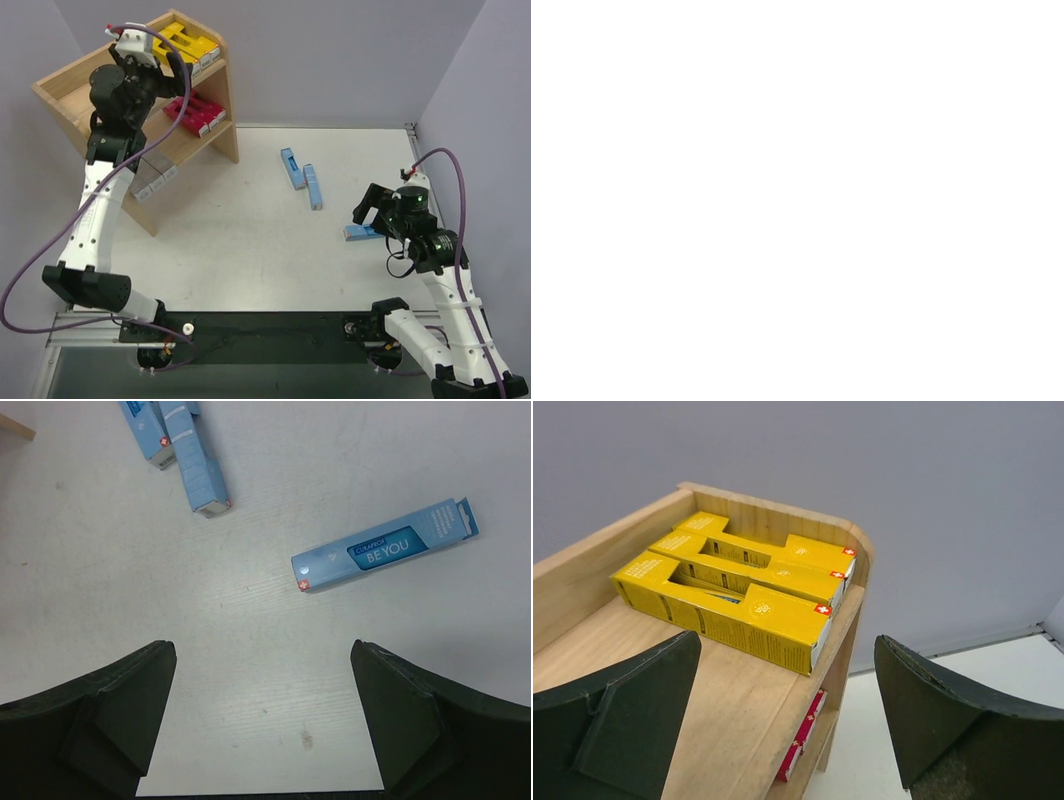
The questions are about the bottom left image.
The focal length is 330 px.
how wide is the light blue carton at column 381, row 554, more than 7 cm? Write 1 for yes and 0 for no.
0
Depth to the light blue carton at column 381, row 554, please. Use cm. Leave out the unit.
31.4
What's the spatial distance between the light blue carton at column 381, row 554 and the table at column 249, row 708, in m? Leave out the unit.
0.223
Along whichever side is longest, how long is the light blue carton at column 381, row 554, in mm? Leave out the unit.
167
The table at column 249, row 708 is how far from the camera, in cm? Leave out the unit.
37.8
